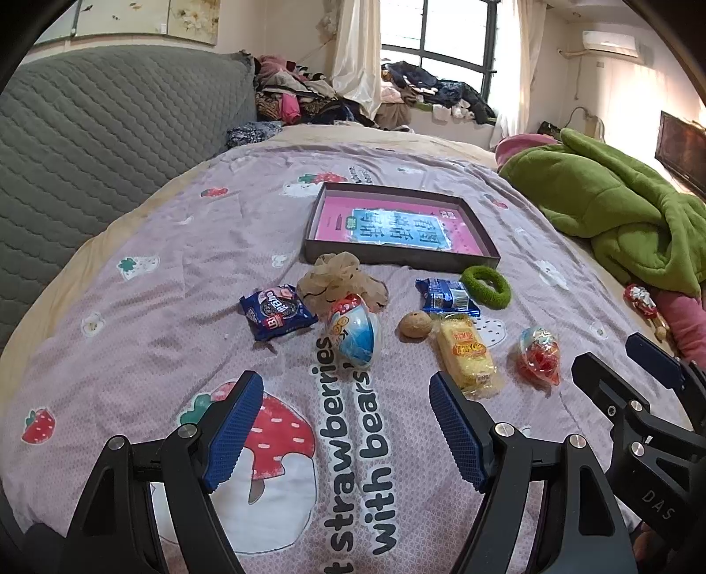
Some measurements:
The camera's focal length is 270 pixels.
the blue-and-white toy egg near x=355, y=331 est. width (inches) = 2
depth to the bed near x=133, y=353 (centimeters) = 23
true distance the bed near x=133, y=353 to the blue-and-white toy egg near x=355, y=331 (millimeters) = 245
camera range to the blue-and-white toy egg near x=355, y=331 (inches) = 9
